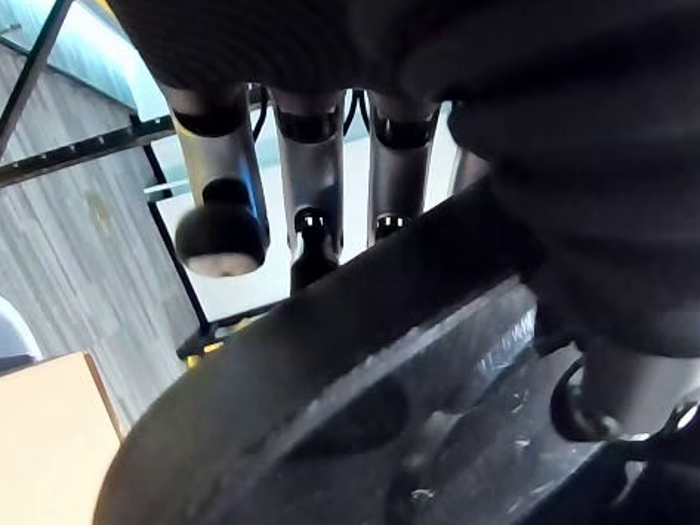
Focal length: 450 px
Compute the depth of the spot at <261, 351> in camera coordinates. 8.1 cm
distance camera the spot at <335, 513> 11.0 cm
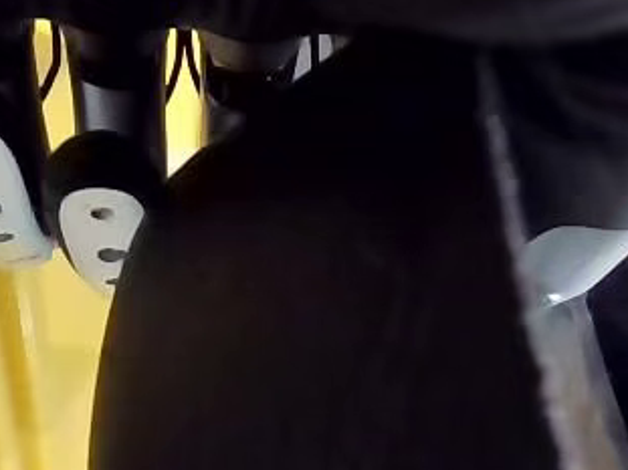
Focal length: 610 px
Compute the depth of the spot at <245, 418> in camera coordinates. 6.7 cm
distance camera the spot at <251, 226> 7.4 cm
